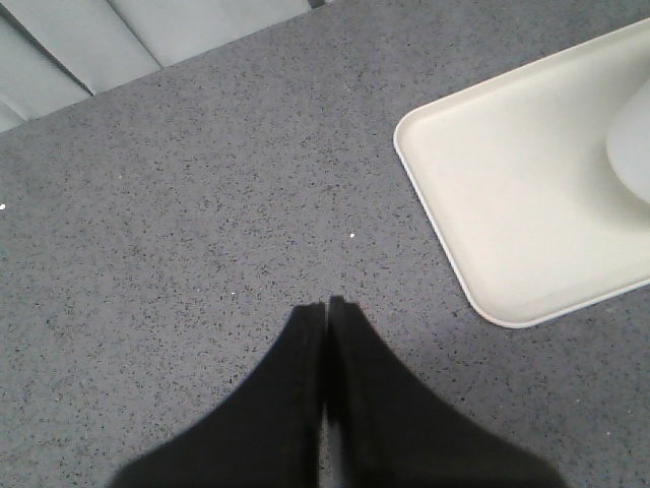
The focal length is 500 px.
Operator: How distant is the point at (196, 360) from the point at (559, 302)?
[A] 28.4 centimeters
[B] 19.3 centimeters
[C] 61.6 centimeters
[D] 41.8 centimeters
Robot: [A] 28.4 centimeters
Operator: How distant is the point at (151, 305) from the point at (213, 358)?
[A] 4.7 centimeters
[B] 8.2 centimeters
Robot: [B] 8.2 centimeters
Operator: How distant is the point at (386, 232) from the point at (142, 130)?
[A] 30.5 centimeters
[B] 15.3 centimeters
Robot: [A] 30.5 centimeters
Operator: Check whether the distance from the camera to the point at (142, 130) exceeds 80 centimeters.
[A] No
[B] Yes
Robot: [A] No
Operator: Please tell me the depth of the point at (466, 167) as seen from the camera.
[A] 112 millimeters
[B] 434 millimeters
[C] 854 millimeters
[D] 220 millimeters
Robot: [B] 434 millimeters
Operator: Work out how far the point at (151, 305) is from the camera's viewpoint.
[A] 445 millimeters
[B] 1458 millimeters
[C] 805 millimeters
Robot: [A] 445 millimeters
